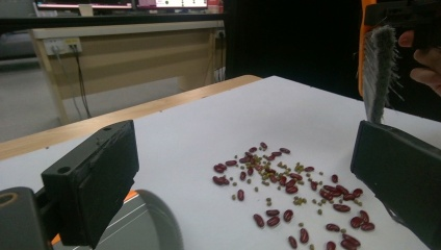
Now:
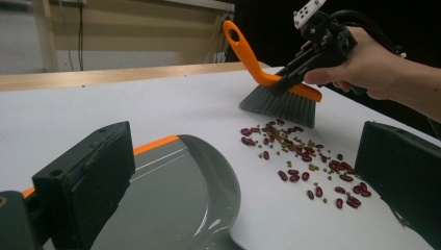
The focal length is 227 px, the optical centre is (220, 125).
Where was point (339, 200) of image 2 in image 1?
[330, 244]
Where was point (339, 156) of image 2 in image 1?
[334, 178]
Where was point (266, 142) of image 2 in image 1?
[243, 176]
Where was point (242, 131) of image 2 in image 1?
[216, 168]
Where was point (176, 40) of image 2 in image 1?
[174, 66]
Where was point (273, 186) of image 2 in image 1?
[245, 239]
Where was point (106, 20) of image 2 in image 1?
[103, 62]
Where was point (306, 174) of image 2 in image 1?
[288, 212]
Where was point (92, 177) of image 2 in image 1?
on the gripper
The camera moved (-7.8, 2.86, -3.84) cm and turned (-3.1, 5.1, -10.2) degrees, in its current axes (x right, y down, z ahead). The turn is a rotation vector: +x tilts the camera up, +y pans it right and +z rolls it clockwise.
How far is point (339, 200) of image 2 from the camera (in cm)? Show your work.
In image 1: (330, 244)
Lens distortion: small
With the camera's turn undone = (330, 244) rotated by (3.1, -5.1, 10.2) degrees = (283, 240)
Parallax in x = 283 - 339 = -56 px
Pixels from centre = 283 - 220 = 63 px
Depth = (focal length × move right - pixels from centre × move ahead) / parallax = (227 × (-7.8) - 63 × (-3.84)) / (-56) = (-1770.6 - (-241.92)) / (-56) = -1528.68 / (-56) = 27.3 cm
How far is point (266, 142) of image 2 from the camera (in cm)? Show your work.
In image 1: (243, 176)
Lens distortion: small
With the camera's turn undone = (243, 176) rotated by (3.1, -5.1, 10.2) degrees = (215, 165)
Parallax in x = 215 - 266 = -51 px
Pixels from centre = 215 - 220 = -5 px
Depth = (focal length × move right - pixels from centre × move ahead) / parallax = (227 × (-7.8) - (-5) × (-3.84)) / (-51) = (-1770.6 - 19.2) / (-51) = -1789.8 / (-51) = 35.1 cm
